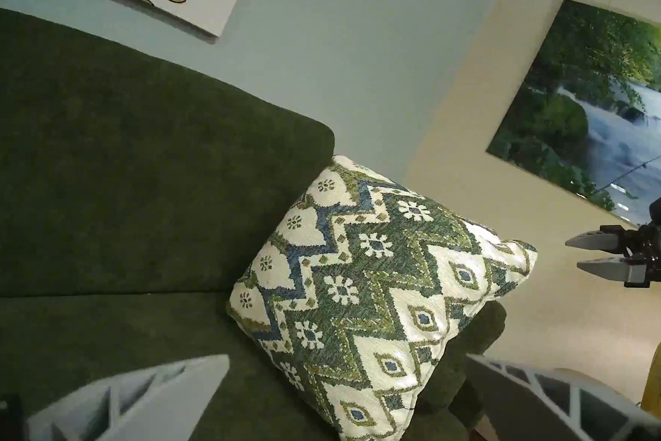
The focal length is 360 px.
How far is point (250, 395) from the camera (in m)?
0.549
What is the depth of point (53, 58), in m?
0.463
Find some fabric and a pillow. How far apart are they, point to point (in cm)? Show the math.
Fabric: pixel (60, 159), depth ≈ 49.9 cm
Pillow: pixel (371, 274), depth ≈ 53.3 cm
Gap across the image ≈ 51.2 cm
Depth gap = 53.3 - 49.9 = 3.4 cm
Straight-line distance = √(gap across the image² + depth gap²) = √(51.2² + 3.4²) = 51.3 cm
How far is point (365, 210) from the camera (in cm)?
57.0
